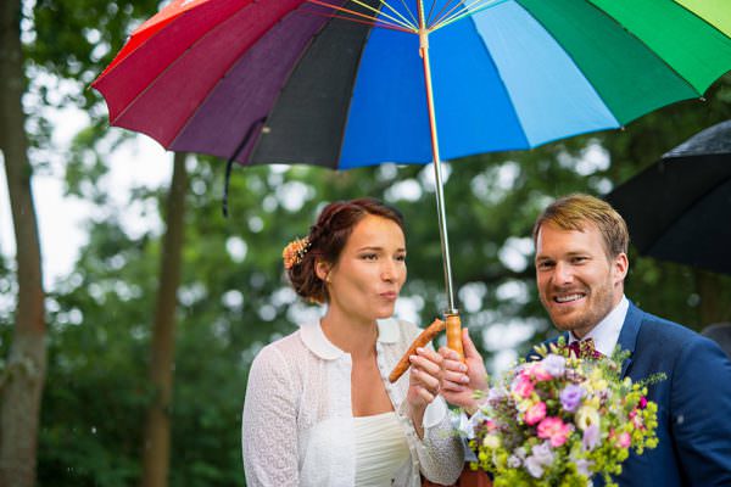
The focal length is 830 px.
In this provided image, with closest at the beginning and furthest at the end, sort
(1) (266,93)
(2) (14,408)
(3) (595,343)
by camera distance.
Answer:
(3) (595,343)
(1) (266,93)
(2) (14,408)

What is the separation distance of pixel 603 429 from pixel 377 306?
146 centimetres

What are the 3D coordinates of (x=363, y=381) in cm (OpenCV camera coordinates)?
(-1, 60, 360)

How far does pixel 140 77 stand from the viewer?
323cm

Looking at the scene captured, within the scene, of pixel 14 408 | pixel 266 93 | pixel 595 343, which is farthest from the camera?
pixel 14 408

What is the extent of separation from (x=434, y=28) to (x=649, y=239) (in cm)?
201

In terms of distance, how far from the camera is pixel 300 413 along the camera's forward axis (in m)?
3.38

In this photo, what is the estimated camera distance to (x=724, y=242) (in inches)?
175

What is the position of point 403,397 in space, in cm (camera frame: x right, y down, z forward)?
(17, 68, 363)

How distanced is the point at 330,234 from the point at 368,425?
830 millimetres

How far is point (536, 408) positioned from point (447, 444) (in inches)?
45.3

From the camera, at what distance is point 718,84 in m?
5.00

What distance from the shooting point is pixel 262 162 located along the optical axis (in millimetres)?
4016

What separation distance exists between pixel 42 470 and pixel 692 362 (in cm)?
704

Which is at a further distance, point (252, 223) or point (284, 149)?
point (252, 223)

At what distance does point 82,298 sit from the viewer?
8492mm

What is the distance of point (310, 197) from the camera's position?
49.1 ft

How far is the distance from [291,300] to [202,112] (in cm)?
1033

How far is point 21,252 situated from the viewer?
227 inches

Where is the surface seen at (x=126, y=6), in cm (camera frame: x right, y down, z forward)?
(-210, -208, 724)

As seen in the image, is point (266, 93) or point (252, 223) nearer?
point (266, 93)

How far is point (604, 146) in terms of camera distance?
767 centimetres

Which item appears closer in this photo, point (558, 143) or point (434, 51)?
point (434, 51)
